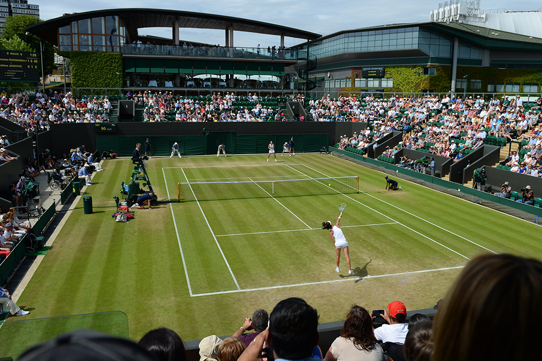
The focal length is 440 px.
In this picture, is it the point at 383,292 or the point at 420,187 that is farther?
the point at 420,187

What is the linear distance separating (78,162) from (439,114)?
31.4m

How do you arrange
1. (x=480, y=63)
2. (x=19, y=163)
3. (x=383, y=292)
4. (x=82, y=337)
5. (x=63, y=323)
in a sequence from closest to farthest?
(x=82, y=337) → (x=63, y=323) → (x=383, y=292) → (x=19, y=163) → (x=480, y=63)

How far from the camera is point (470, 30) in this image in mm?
60406

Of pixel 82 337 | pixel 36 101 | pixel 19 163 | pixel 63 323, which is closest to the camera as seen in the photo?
pixel 82 337

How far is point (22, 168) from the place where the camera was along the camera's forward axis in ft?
92.1

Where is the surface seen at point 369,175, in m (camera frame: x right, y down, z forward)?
(7.34, -0.35, 32.62)

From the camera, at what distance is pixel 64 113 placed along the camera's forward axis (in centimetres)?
4193

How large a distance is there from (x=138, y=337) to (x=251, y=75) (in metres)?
53.9

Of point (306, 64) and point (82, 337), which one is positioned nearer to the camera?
point (82, 337)

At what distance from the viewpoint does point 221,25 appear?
62555 mm

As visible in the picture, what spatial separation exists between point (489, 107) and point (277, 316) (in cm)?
3917

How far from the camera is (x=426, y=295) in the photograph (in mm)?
13060

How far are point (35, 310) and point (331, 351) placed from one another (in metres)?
9.44

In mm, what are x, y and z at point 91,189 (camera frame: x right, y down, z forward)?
(-10880, 530, 27333)

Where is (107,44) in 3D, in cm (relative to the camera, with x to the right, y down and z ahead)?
(-1999, -1661, 5488)

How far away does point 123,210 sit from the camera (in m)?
21.8

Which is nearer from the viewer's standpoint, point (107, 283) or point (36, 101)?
point (107, 283)

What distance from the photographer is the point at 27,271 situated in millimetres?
14814

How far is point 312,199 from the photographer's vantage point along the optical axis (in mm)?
25280

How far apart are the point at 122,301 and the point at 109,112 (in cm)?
3672

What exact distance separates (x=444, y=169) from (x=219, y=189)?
1589 centimetres

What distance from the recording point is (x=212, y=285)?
13760 millimetres
